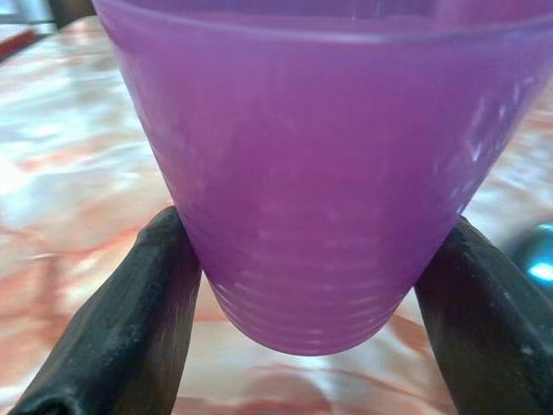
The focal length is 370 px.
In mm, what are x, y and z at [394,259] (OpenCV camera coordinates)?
(22, 9, 67)

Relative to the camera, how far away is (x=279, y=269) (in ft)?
0.22

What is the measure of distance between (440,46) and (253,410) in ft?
0.47

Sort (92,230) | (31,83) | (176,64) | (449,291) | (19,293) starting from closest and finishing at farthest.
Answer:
(176,64), (449,291), (19,293), (92,230), (31,83)

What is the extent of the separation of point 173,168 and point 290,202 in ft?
0.07

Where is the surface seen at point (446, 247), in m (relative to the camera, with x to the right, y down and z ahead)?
(0.034, 0.008, 0.074)

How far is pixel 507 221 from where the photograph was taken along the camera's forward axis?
0.25 m

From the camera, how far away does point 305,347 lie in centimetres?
9.0

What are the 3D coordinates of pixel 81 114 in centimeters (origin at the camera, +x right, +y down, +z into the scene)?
(-20.2, -9.7, 38.3)

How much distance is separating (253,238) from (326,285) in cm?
1.7

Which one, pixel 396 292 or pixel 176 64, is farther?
pixel 396 292

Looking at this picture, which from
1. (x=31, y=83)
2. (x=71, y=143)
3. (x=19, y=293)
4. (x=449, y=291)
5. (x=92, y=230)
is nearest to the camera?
(x=449, y=291)

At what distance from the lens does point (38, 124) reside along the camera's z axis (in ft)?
1.19

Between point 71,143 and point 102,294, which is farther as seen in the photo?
point 71,143

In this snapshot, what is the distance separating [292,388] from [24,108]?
40.7cm

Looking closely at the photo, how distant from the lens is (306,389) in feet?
0.50

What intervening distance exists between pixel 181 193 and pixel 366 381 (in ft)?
0.43

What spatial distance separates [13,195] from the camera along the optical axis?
0.26 m

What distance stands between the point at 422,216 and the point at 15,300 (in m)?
0.21

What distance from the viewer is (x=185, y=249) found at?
7.7 cm

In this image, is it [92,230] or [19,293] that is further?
[92,230]

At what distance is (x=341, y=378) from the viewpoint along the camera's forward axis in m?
0.16

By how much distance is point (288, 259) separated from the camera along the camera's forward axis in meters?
0.06
